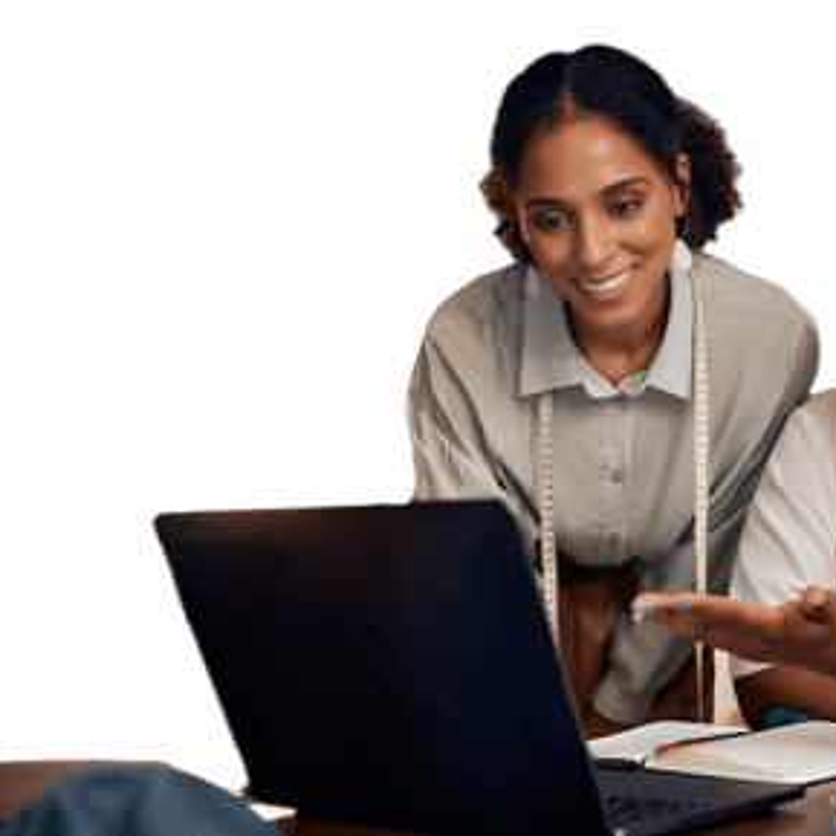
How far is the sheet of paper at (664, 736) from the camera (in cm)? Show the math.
Endpoints: (586, 746), (747, 729)
Actual size ~ 22.9 cm
Apparent size = sqrt((747 - 586)**2 + (746 - 729)**2) = 162 px
Focal length ~ 1640 px
Depth = focal length * actual size / apparent size = 1640 * 22.9 / 162 = 231.8 cm
